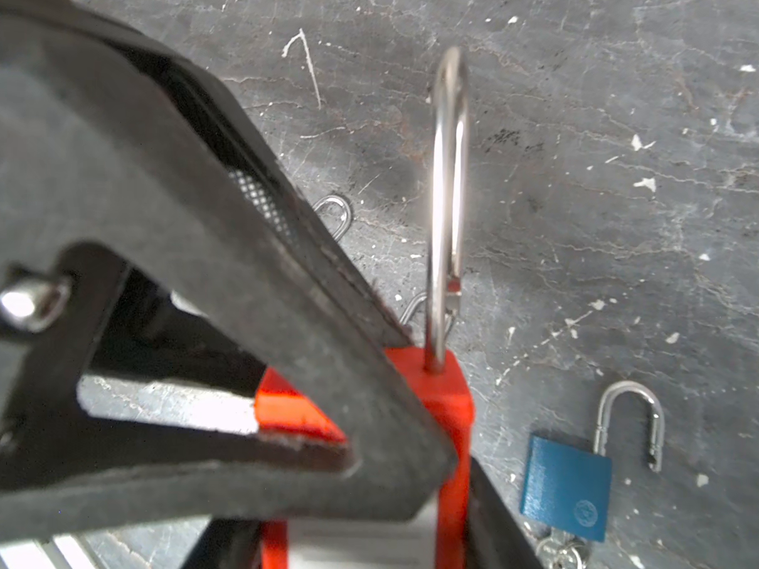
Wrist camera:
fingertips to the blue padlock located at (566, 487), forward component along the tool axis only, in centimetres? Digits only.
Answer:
6.5
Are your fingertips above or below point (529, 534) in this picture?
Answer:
above
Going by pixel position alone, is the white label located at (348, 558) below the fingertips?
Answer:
yes
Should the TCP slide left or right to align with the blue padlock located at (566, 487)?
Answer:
right
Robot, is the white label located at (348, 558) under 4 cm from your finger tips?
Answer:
yes
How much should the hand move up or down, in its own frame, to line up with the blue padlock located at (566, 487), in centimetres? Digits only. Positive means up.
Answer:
-10.3
